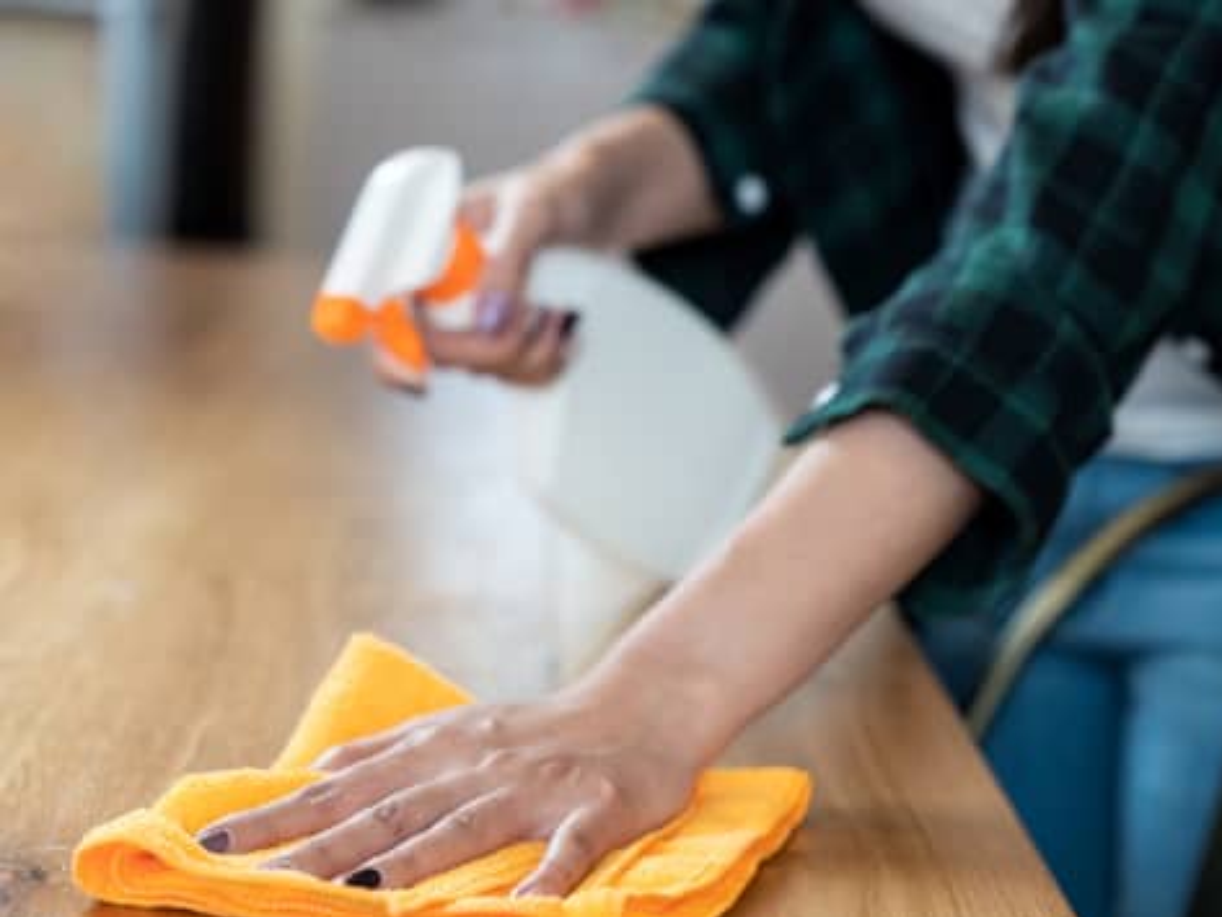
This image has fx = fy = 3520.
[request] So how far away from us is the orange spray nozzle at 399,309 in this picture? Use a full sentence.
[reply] The distance between the lens and the orange spray nozzle at 399,309 is 146 cm.
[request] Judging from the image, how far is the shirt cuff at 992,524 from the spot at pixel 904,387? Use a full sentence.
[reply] The distance of the shirt cuff at 992,524 from the spot at pixel 904,387 is about 8 cm.
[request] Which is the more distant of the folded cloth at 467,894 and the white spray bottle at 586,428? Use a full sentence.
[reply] Given the folded cloth at 467,894 and the white spray bottle at 586,428, the farther one from the lens is the white spray bottle.
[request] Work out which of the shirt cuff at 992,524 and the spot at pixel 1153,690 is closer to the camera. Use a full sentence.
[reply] Of the shirt cuff at 992,524 and the spot at pixel 1153,690, nearest the camera position is the shirt cuff at 992,524.
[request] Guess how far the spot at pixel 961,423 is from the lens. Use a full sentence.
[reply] The spot at pixel 961,423 appears at a camera distance of 129 cm.
